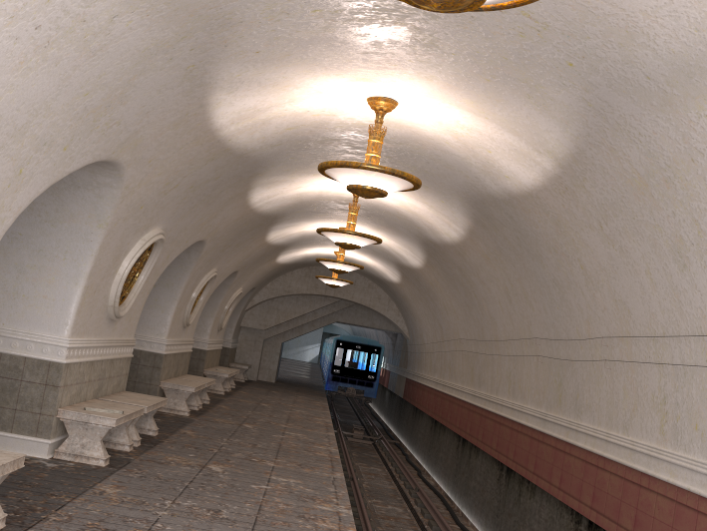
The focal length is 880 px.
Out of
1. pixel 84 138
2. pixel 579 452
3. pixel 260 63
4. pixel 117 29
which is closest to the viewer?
pixel 117 29

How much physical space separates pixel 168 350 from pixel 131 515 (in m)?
8.33

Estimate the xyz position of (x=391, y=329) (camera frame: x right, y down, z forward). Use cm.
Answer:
(129, 219, 3008)

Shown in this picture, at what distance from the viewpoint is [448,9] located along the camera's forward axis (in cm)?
369

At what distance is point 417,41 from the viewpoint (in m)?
6.82

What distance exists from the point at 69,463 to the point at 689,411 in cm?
583

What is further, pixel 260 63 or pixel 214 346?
pixel 214 346

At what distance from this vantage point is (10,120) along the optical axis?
213 inches

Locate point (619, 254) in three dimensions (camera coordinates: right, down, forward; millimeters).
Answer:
(2393, -101, 8025)

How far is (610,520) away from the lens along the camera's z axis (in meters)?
8.55

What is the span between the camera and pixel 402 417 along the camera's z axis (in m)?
28.3

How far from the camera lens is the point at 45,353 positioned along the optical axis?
8861mm

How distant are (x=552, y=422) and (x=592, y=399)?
58.6 inches

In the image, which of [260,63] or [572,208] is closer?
[260,63]

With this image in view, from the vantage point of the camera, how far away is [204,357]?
2079cm

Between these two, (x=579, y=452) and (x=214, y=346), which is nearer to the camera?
(x=579, y=452)

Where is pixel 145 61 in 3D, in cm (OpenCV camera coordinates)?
(-145, -141, 615)

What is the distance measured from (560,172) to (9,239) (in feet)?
17.7

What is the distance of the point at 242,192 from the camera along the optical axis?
1218 centimetres

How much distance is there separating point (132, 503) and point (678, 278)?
4.86 m

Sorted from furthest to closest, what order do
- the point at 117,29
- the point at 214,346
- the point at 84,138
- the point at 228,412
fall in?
the point at 214,346 > the point at 228,412 > the point at 84,138 > the point at 117,29

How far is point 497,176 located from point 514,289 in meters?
3.20

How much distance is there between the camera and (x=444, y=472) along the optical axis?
18.8 metres
